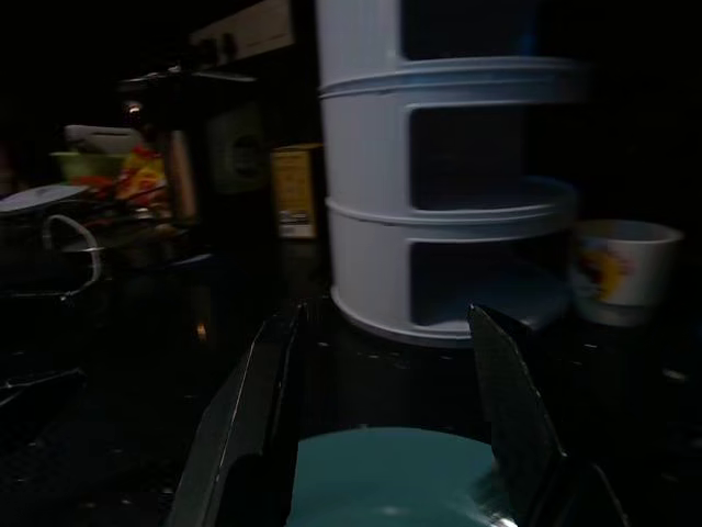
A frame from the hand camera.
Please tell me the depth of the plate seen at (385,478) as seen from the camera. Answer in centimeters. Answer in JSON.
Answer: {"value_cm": 23.2}
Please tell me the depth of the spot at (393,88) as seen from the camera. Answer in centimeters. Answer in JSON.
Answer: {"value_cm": 32.5}
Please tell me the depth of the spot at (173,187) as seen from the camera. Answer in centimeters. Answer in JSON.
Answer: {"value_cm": 66.7}
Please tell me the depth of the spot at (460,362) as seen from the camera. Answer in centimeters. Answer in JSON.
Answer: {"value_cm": 35.3}
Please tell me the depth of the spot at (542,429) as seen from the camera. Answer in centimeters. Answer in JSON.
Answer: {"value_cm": 7.3}
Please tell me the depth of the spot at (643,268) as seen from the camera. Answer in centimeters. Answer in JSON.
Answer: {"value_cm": 36.5}
